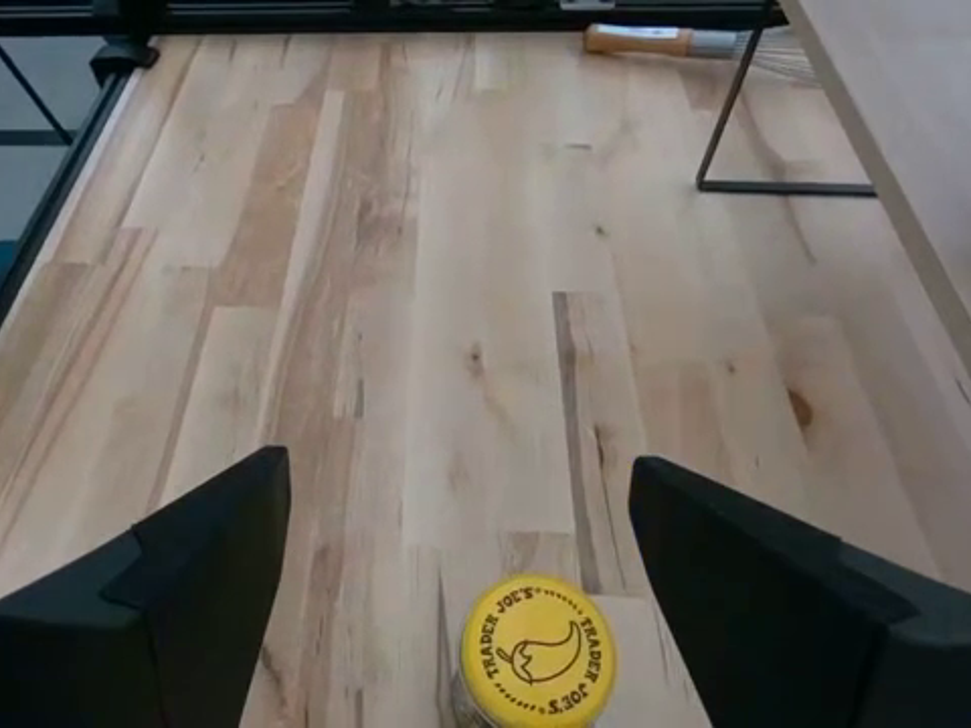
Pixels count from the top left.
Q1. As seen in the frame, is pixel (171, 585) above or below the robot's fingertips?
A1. below

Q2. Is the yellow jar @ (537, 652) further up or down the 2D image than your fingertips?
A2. down

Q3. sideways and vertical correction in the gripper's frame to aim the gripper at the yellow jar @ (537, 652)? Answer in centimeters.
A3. 3.1 to the right; 9.8 down

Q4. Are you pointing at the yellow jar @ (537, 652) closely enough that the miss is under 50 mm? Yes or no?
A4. no

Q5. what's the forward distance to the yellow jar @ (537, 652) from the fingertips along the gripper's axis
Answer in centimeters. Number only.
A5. 6.4

